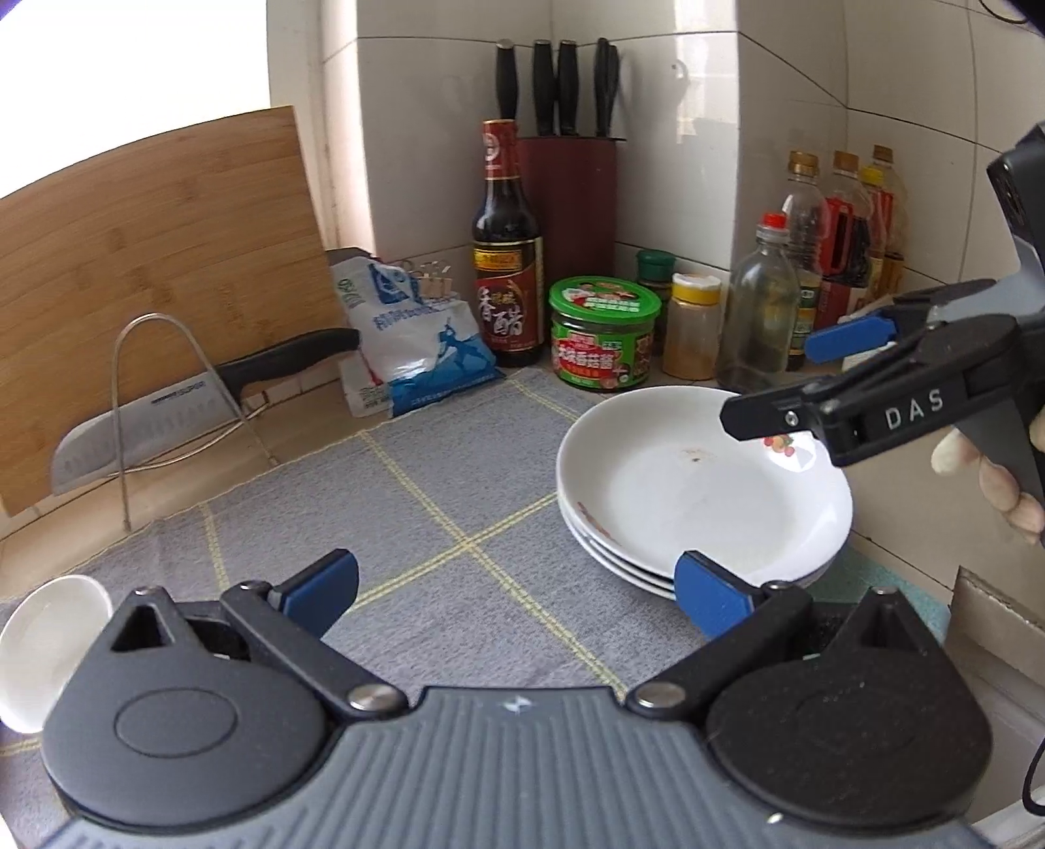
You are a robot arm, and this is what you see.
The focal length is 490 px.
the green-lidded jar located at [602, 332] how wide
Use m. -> My estimate is 0.095 m.
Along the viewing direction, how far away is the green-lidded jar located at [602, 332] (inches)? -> 16.2 in or so.
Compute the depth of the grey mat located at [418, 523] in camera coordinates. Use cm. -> The depth is 31.1 cm.
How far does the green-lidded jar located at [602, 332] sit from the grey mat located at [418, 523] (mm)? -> It comes to 225 mm.
